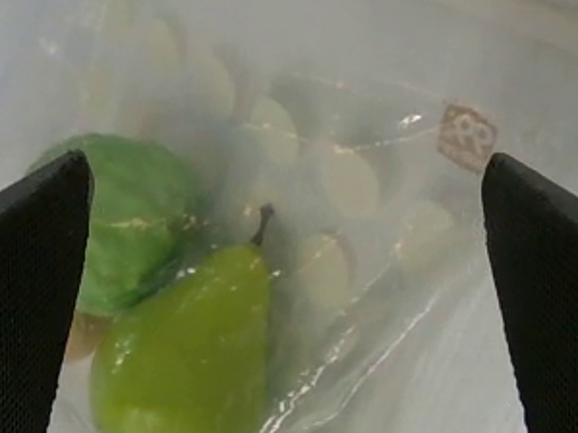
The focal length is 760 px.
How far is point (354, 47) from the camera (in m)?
0.291
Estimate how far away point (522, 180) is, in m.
0.130
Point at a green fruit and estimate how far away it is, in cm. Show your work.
Location: (145, 196)
Endpoints: (101, 134), (152, 290)
Size in the image = √((152 − 101)² + (290 − 134)²) = 164 px
Actual size ≈ 6.6 cm
Distance from the camera = focal length × actual size / size in the image = 760 × 6.6 / 164 = 30.6 cm
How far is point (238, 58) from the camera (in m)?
0.326
